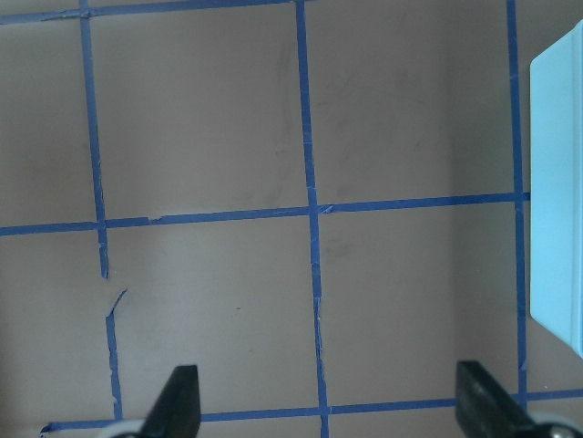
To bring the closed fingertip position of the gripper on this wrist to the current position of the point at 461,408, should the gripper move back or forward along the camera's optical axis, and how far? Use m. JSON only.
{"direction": "back", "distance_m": 0.018}

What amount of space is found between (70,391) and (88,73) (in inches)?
14.76

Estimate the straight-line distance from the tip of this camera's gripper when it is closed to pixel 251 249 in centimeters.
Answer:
33.8

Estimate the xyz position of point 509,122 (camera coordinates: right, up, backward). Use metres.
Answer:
(0.243, 0.106, -0.479)

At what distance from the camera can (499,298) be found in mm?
494

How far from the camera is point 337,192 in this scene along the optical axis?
1.594 ft

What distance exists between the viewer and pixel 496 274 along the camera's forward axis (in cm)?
49.2

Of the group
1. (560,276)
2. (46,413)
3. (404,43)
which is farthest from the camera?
(46,413)

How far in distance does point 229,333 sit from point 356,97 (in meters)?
0.312

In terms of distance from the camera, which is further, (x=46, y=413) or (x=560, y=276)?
(x=46, y=413)

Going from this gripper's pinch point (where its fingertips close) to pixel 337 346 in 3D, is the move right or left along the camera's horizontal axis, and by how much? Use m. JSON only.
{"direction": "right", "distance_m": 0.037}

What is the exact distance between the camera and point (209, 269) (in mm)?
492

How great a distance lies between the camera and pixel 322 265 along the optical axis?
0.492 m

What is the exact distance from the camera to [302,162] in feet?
1.587

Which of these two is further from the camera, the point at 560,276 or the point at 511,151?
the point at 511,151

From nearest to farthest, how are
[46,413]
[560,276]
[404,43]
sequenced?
[560,276]
[404,43]
[46,413]

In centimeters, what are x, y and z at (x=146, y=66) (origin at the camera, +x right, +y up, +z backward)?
(-17.0, 16.9, -47.6)

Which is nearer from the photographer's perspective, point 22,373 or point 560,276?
point 560,276

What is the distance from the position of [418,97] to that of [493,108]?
0.086m

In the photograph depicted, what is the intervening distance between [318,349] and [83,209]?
1.049ft

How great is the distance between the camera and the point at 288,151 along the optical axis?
483 mm

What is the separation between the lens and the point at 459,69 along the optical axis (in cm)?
47.5

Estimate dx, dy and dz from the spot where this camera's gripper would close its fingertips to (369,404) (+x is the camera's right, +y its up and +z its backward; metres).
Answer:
(0.076, -0.165, -0.344)

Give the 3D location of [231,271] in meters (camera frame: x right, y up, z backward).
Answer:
(-0.076, -0.065, -0.493)

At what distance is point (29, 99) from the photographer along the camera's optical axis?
47.9 centimetres

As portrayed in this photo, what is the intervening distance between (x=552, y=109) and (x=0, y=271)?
25.14 inches

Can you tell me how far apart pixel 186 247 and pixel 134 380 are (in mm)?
172
